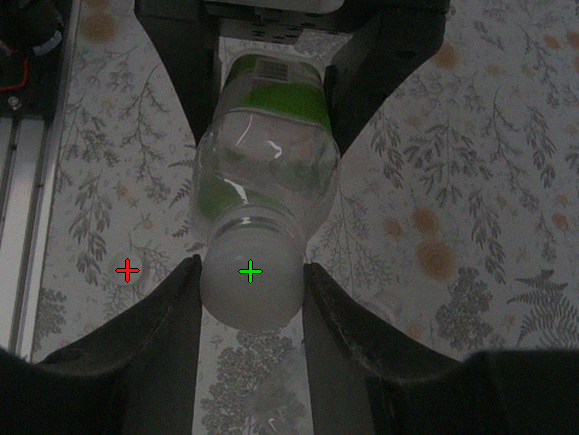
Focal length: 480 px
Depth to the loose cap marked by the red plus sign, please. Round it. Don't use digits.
Forty-three centimetres
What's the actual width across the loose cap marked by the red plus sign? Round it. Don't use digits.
Three centimetres
